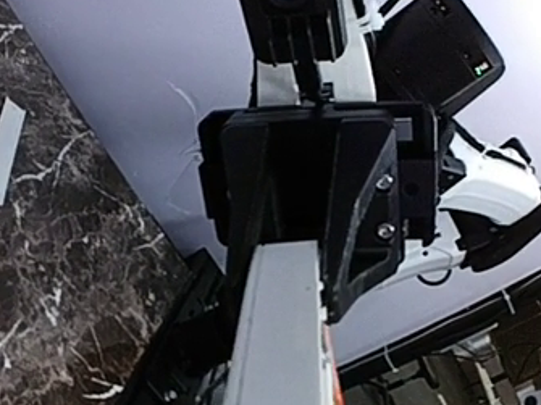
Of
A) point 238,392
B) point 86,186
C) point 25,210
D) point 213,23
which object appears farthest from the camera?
point 213,23

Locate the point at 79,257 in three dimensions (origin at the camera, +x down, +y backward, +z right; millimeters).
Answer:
(55, -547, -196)

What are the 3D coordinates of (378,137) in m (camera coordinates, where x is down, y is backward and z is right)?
(-0.024, -0.198, 0.039)

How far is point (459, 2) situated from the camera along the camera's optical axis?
0.264 meters

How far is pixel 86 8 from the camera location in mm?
724

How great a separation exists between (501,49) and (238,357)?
0.675 meters

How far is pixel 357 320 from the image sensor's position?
824 mm

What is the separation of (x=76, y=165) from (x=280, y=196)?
48.8 cm

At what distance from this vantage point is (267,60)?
0.204 meters

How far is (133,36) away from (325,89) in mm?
577

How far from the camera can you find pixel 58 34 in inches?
29.13

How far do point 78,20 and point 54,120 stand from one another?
0.190 m

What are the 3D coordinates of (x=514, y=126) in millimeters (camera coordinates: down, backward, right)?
(-107, -701, 330)

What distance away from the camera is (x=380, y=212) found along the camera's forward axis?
0.207 meters

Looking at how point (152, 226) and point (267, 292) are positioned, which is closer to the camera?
point (267, 292)

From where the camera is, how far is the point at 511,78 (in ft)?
2.233

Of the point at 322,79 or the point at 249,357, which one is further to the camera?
the point at 322,79

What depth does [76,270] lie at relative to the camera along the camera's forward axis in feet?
1.743

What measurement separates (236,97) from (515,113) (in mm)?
379

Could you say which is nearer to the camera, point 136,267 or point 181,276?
point 136,267

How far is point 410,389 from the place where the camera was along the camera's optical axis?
420.5cm

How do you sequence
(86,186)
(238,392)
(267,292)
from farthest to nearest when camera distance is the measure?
(86,186) → (267,292) → (238,392)
